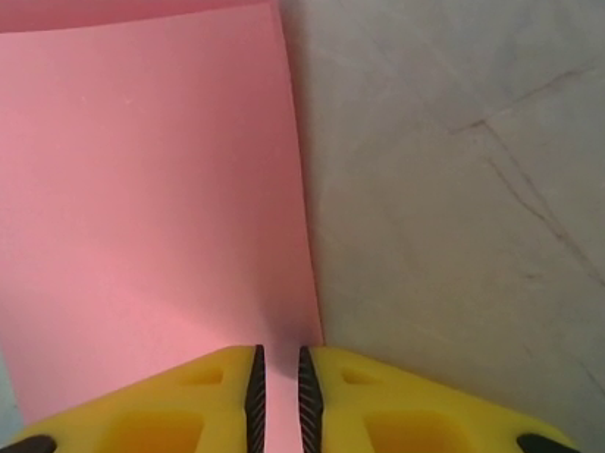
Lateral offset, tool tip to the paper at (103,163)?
1.2 inches left
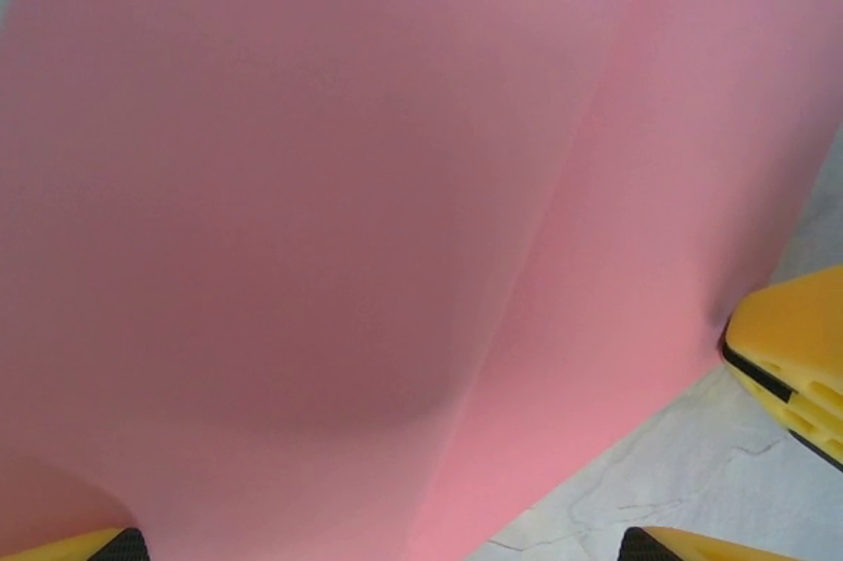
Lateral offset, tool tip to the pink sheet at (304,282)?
0.5 inches left
